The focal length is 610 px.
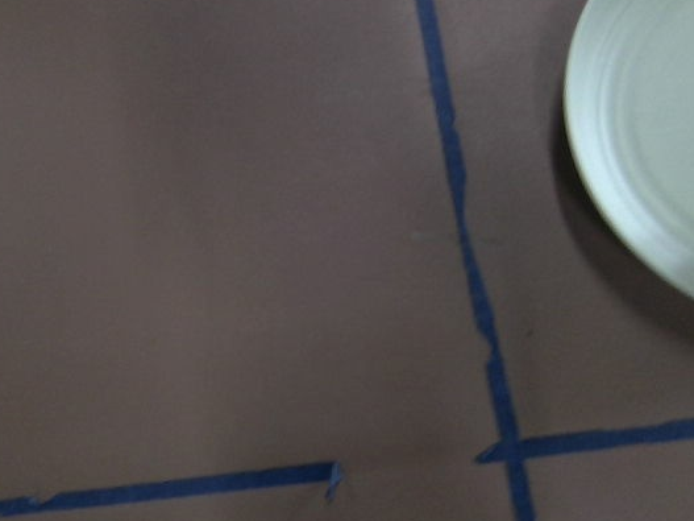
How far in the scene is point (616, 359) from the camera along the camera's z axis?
318 millimetres

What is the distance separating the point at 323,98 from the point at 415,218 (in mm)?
90

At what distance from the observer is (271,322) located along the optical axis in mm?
346

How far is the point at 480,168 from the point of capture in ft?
1.110

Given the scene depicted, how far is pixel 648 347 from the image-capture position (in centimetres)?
31.6

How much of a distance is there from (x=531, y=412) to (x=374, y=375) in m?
0.083

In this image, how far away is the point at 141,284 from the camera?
1.180 feet

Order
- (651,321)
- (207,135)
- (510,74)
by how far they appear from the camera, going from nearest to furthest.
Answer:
(651,321), (510,74), (207,135)

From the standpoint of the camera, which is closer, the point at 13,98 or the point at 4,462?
the point at 4,462

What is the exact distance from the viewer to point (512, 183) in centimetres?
33.5

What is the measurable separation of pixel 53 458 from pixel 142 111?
0.708 ft

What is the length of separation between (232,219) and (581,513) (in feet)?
0.797

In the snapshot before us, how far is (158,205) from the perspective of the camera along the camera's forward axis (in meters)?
0.364

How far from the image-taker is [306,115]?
1.169 feet

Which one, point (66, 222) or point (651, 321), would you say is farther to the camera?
point (66, 222)

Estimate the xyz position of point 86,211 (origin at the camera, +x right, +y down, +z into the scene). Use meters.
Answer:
(-0.161, -0.030, 0.370)

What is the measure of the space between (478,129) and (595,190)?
0.071 meters

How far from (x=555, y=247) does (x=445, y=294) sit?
0.205ft

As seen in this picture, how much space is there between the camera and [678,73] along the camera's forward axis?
32.2cm

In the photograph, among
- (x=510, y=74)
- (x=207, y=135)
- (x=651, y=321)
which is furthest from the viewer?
(x=207, y=135)

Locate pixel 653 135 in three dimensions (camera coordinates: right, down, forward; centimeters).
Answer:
(15.8, -6.5, 32.0)

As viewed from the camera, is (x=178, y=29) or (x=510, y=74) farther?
(x=178, y=29)

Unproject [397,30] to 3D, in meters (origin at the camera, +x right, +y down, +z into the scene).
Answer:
(0.029, -0.133, 0.354)
